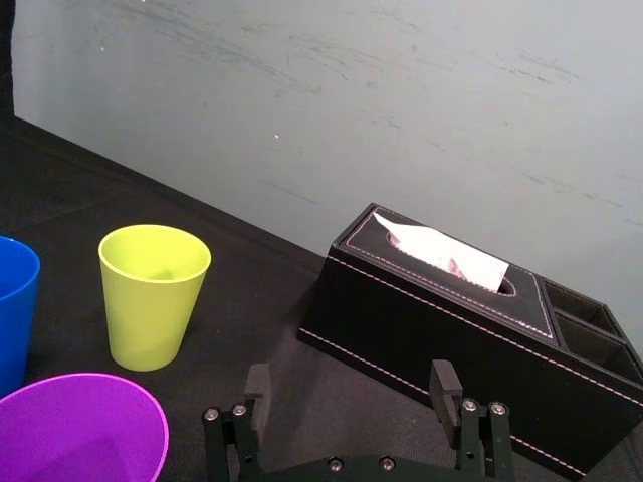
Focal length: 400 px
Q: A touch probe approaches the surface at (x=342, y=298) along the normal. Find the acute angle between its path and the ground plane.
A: 0 deg
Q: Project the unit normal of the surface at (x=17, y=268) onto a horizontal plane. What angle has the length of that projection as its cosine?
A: 8 deg
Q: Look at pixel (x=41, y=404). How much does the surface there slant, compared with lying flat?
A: 78 deg
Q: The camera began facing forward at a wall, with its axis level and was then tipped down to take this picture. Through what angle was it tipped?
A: 27 deg
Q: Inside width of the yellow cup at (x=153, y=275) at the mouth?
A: 2.4 inches
